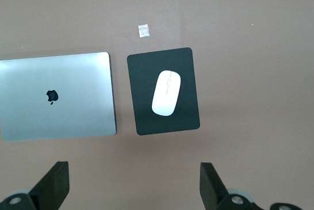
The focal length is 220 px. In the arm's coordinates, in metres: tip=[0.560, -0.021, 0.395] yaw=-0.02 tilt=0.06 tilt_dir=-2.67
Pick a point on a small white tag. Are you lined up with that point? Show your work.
Small white tag: at (144, 30)
Going straight down, the gripper lands at: (153, 89)
Offset right in the picture ≈ -0.020 m
Offset up in the picture ≈ 0.148 m
Picture right, in the arm's axes = (cos(yaw), sin(yaw)) = (cos(-0.02), sin(-0.02)) = (1.000, -0.020)
Picture up, in the arm's axes = (-sin(yaw), cos(yaw)) = (0.020, 1.000)
Move = offset right × picture right + offset up × picture up = -0.020 × (1.000, -0.020) + 0.148 × (0.020, 1.000) = (-0.017, 0.148) m
Goal = tip + move = (0.560, -0.021) + (-0.017, 0.148) = (0.543, 0.127) m
Distance to move = √((-0.017)² + 0.148²) = 0.149 m
Lined up (within 0.02 m)? 0.149 ≥ 0.02, so no
